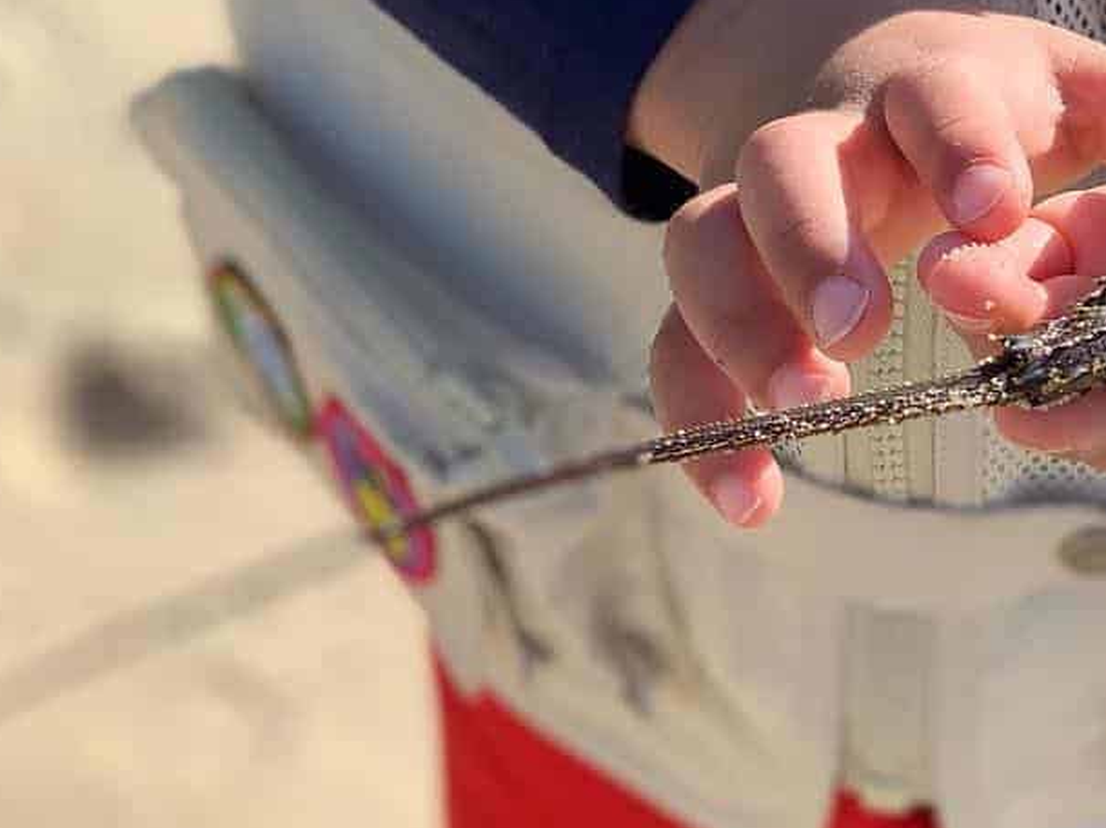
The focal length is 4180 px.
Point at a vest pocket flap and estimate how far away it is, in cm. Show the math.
Location: (356, 342)
Edges: (157, 88), (563, 529)
Apparent size = √((563 − 157)² + (529 − 88)²) = 599 px
Real size ≈ 14.4 cm
Distance = focal length × real size ÷ apparent size = 4180 × 14.4 ÷ 599 = 100.5 cm
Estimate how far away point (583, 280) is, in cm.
97.9
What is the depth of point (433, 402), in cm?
98.3
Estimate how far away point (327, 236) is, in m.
1.000
